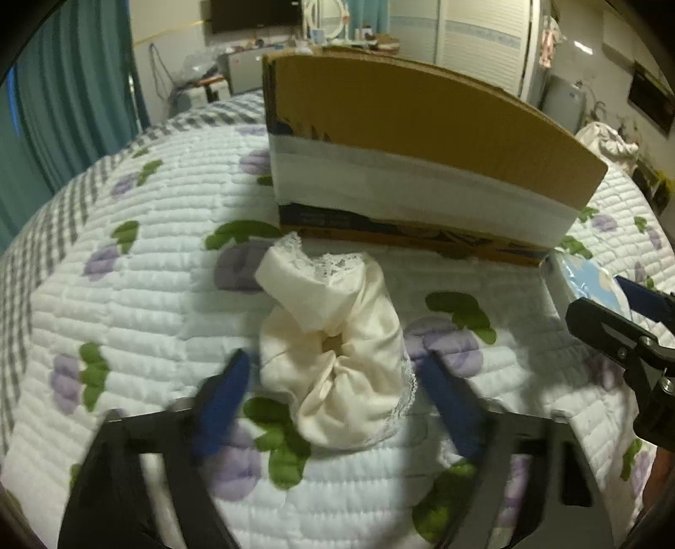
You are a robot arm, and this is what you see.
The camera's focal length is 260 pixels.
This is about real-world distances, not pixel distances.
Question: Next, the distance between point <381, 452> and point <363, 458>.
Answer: approx. 0.8 centimetres

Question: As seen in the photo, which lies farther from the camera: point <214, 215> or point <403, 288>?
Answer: point <214, 215>

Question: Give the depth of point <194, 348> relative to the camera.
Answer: approx. 12.2 centimetres

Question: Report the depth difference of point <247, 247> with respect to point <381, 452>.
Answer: approx. 6.0 centimetres

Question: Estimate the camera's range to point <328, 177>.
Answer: approx. 12.2 centimetres

